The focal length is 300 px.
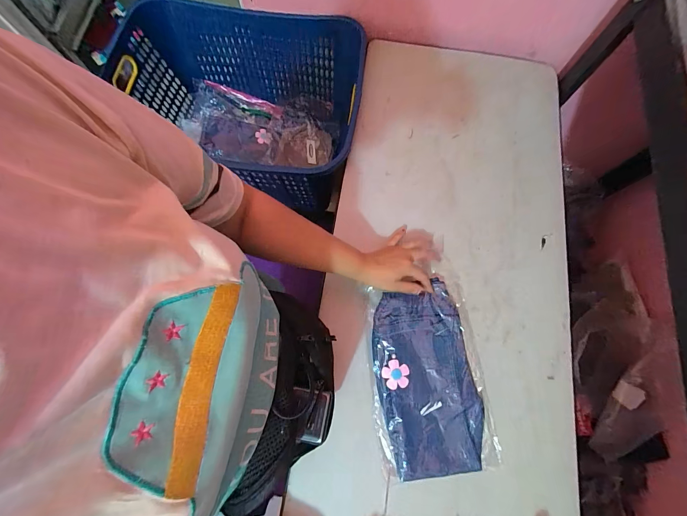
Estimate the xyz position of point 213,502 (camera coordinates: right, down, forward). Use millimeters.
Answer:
(-89, 168, 207)

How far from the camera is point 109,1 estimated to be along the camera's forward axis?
1.21m

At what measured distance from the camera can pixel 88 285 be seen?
165mm

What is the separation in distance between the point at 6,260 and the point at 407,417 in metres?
0.50

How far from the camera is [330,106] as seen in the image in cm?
92.3

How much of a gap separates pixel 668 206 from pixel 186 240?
3.748 ft

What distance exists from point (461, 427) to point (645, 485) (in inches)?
28.88

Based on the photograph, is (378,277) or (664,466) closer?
(378,277)

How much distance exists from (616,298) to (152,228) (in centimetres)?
119.1

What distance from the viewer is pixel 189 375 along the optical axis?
203mm

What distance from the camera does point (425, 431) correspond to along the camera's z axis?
48.2 cm

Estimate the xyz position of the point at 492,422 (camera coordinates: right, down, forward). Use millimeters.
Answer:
(242, 267, 491)

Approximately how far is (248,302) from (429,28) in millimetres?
807

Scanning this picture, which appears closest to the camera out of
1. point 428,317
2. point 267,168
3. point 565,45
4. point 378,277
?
point 378,277

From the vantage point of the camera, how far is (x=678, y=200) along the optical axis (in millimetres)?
780

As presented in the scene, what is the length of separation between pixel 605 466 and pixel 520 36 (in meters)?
1.14

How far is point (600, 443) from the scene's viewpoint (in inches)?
32.56

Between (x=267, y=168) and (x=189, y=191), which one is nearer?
(x=189, y=191)

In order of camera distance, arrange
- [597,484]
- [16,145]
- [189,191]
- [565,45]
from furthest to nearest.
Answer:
[597,484]
[565,45]
[189,191]
[16,145]

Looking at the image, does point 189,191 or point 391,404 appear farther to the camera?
point 391,404

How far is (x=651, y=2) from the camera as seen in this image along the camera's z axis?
0.50m

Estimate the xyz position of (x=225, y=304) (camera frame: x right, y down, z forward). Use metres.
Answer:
(-0.084, 0.033, 0.216)

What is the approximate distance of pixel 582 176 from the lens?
929 mm
